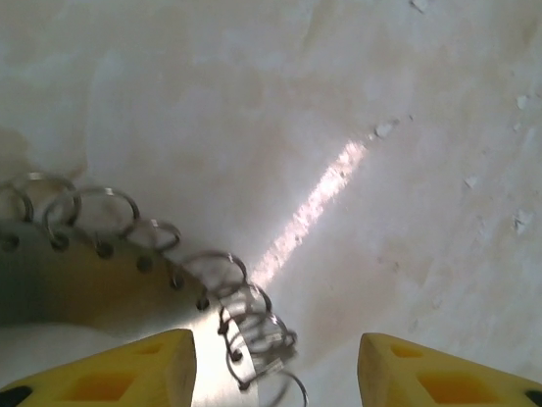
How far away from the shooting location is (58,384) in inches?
2.61

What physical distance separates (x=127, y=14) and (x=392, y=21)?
0.09 m

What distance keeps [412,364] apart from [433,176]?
0.349 ft

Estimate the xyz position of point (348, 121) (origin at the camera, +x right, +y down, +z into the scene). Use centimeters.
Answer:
(2.8, -3.0, 14.1)

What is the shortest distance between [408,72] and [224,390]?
13.5cm

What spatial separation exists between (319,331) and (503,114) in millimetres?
129

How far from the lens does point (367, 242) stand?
0.492 feet

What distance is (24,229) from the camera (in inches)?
3.95

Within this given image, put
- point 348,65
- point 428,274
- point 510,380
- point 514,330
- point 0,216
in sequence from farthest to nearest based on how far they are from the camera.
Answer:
point 514,330 > point 428,274 > point 348,65 > point 0,216 > point 510,380

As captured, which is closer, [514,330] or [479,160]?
[479,160]

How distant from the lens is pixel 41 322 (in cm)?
10.5

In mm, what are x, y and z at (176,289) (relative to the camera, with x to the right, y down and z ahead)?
(-29, 26, 118)

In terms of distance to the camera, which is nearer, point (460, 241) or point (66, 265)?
point (66, 265)

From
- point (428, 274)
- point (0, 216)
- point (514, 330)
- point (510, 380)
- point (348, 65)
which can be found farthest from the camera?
point (514, 330)

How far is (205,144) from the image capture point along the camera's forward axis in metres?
0.12

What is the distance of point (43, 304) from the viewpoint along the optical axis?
0.10 m

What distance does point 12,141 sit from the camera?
0.10m

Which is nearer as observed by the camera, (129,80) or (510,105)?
(129,80)

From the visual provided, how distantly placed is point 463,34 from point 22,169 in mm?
168

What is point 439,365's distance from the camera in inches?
2.85

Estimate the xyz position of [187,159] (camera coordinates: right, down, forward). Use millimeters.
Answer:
(-25, -13, 119)

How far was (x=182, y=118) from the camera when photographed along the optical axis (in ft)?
0.38

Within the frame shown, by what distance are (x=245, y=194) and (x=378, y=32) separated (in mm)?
78
